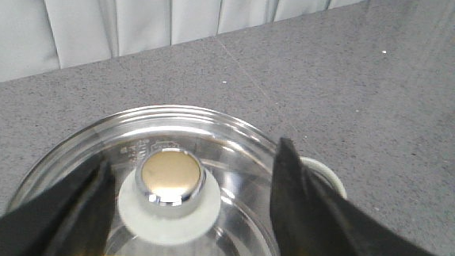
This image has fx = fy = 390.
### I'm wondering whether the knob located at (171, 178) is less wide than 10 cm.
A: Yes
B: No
A

